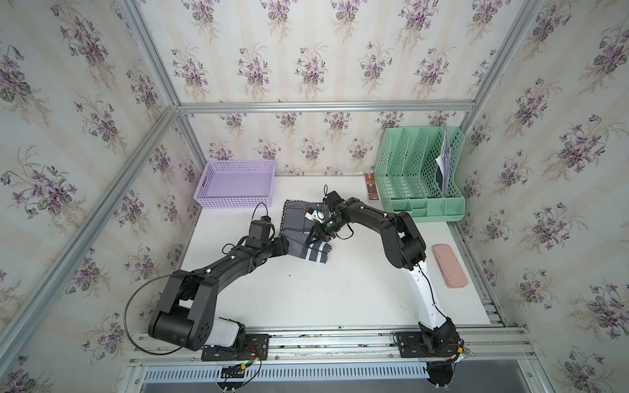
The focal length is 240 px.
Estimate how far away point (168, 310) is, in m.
0.436
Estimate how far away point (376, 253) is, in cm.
96.8
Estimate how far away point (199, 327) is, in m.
0.429
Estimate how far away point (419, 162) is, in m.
1.091
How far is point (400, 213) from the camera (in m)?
0.651
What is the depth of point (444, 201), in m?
1.031
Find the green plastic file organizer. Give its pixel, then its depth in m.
(418, 170), 1.097 m
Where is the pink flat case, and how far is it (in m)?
(454, 277), 0.874 m
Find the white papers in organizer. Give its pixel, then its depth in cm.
(443, 160), 93.1 cm
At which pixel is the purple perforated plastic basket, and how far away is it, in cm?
(221, 181), 122.3 cm
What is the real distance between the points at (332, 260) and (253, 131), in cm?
66.0
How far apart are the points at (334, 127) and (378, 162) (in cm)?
27.8
